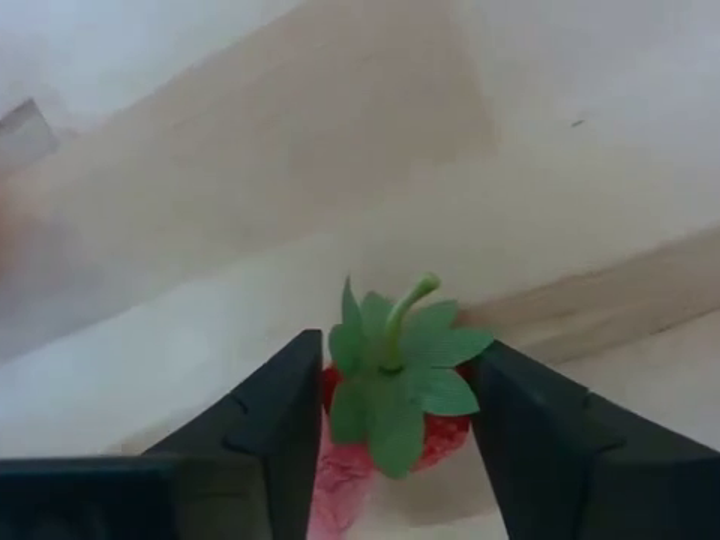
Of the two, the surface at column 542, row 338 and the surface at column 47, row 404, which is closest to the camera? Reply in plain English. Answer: The surface at column 542, row 338, I think.
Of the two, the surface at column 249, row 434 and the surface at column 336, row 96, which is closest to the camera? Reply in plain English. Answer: The nearer one is the surface at column 249, row 434.
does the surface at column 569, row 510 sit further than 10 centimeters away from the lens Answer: No.
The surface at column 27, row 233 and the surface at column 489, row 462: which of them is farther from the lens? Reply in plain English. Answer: It's the surface at column 27, row 233.
